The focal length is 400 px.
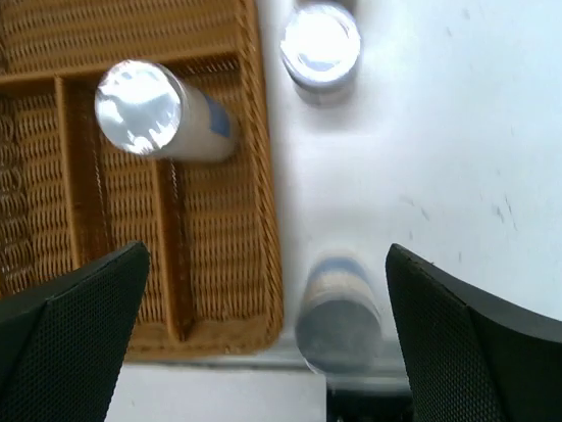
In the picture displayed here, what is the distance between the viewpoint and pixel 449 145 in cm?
37.8

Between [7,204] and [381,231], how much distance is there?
38.2cm

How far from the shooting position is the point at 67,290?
96 millimetres

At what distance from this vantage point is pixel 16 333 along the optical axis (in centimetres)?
7.6

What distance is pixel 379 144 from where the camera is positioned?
15.22 inches

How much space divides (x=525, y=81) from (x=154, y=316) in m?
0.433

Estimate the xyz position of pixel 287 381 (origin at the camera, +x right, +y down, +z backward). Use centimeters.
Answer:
(0.7, 17.8, -41.7)

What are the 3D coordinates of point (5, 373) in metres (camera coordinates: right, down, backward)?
(-0.051, 0.030, -0.074)

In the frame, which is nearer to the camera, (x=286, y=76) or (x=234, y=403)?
(x=286, y=76)

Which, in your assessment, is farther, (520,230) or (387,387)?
(387,387)

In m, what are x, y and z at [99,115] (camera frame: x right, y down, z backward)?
(-0.117, -0.061, -0.256)

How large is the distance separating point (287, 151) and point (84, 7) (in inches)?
10.05

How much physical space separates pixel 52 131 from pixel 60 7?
0.415 feet

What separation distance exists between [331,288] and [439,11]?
0.282 m

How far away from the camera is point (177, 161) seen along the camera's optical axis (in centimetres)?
40.5

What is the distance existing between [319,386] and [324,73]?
1.008 ft

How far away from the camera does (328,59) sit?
29.5 cm

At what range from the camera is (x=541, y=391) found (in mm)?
61

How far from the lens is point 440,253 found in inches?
15.35

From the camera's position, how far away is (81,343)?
3.98 inches
